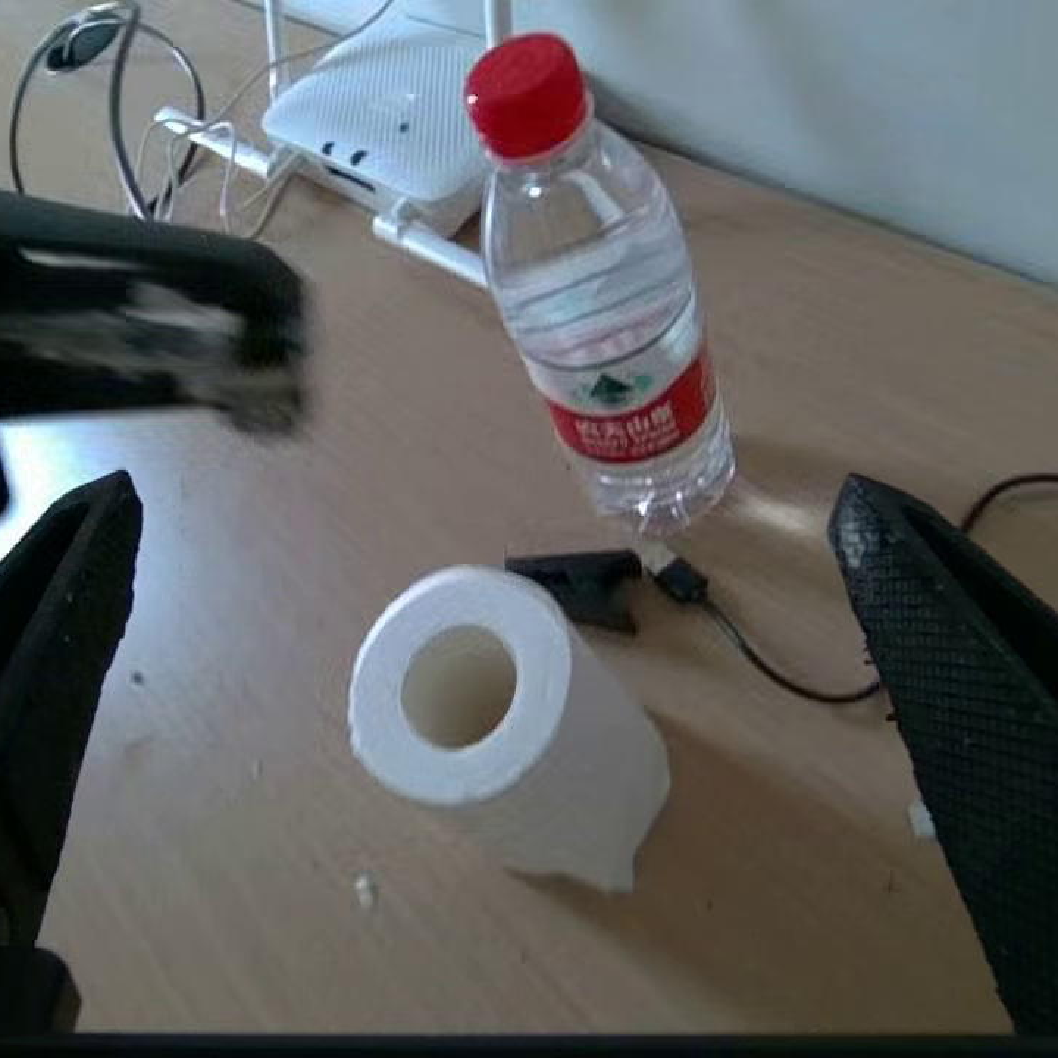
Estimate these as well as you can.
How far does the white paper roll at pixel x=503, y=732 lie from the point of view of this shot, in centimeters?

The depth is 28.2 cm.

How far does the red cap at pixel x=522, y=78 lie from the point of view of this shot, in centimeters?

The depth is 27.2 cm.

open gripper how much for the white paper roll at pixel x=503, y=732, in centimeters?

Maybe 6.8 cm.

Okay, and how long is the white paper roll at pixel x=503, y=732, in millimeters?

Around 124 mm long.

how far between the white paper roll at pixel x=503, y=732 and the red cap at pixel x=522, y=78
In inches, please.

Around 7.6 in, point to point.

